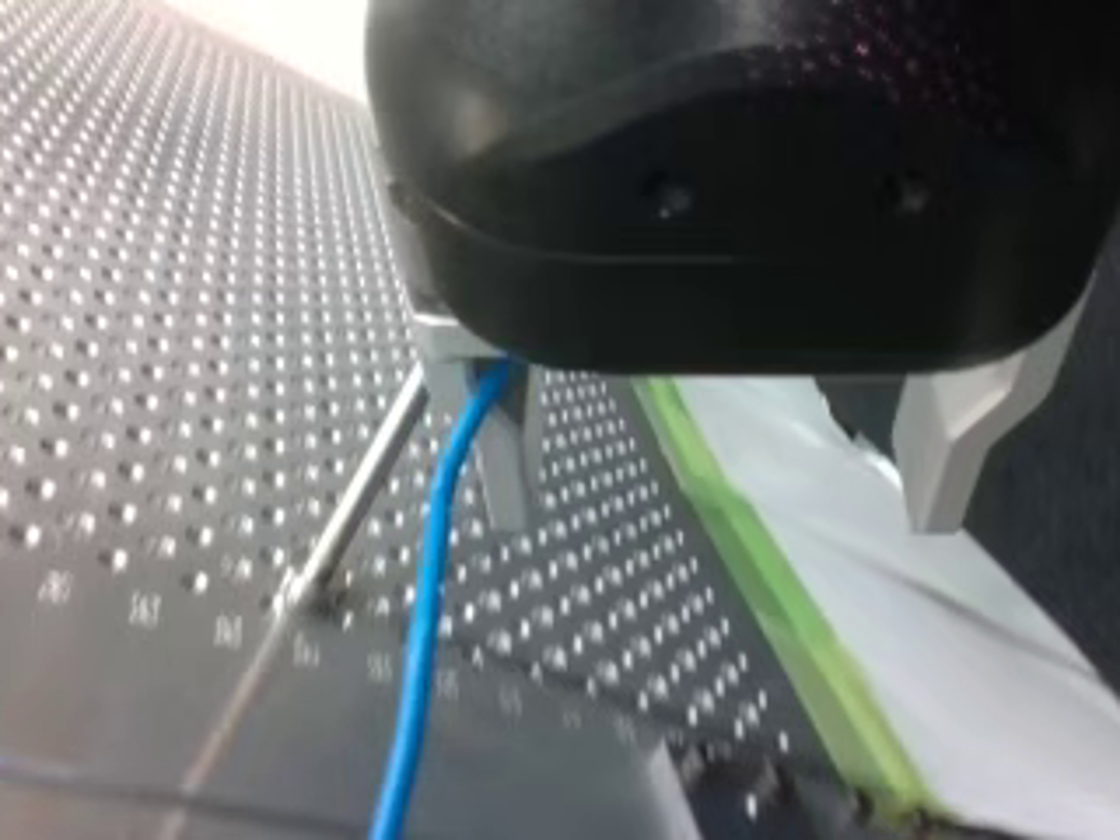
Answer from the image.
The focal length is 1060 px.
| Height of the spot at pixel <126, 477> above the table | 0 millimetres |
